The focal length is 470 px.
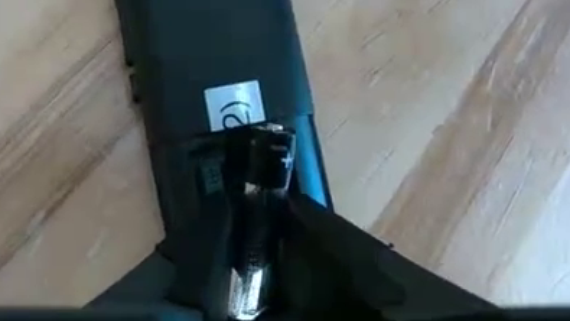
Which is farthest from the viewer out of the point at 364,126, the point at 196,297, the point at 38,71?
the point at 364,126

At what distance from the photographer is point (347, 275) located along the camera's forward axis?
0.071 meters

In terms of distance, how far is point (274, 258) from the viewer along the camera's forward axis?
0.104 meters

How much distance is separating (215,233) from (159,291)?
2.1cm

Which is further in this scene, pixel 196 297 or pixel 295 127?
pixel 295 127

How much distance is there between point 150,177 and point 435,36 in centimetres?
9.8

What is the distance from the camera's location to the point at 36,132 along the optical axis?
10.3 cm

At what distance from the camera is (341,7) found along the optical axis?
5.46 inches

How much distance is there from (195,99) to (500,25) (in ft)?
0.373

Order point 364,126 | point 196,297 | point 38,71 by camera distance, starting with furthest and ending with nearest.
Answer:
point 364,126 → point 38,71 → point 196,297

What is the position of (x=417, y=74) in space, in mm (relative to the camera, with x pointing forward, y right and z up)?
(148, 40, 26)

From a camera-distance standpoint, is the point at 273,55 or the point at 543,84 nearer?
the point at 273,55

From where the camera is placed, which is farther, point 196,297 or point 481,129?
point 481,129

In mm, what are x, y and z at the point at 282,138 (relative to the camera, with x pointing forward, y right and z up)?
(101, -1, 5)

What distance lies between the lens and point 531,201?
0.162 m

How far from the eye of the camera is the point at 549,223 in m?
0.165

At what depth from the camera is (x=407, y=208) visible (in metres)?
0.143

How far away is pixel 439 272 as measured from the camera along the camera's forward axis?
0.146 meters

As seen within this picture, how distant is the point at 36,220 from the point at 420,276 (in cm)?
8.2

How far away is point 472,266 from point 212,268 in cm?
10.7

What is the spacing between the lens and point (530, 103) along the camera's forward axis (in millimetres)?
165

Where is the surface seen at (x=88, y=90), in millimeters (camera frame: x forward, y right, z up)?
(108, -48, 17)
